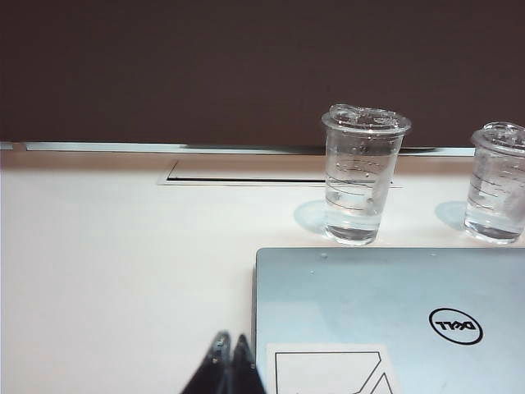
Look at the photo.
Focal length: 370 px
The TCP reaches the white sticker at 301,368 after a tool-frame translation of 3 cm right, 16 cm down and 11 cm forward.
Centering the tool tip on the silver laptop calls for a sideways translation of 16 cm right.
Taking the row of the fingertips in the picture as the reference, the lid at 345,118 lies above it.
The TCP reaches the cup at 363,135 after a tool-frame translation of 10 cm right, 5 cm down and 31 cm forward.
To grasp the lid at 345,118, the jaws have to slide right.
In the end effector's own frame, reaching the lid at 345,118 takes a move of 9 cm right, 4 cm down and 34 cm forward.
